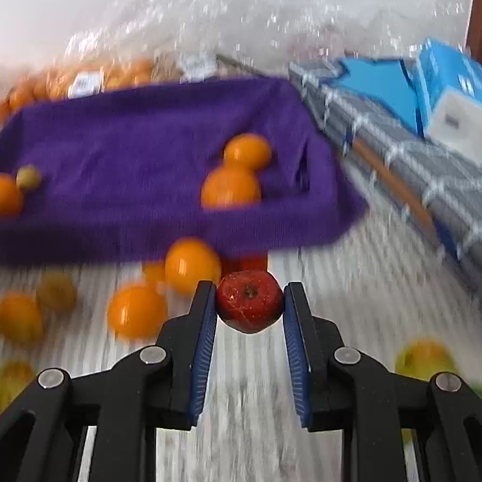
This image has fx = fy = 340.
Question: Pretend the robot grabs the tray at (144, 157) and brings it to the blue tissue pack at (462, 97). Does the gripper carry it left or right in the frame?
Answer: right

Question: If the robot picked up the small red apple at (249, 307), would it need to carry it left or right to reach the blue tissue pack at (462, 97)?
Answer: right

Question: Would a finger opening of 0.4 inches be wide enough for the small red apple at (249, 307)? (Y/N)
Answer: N

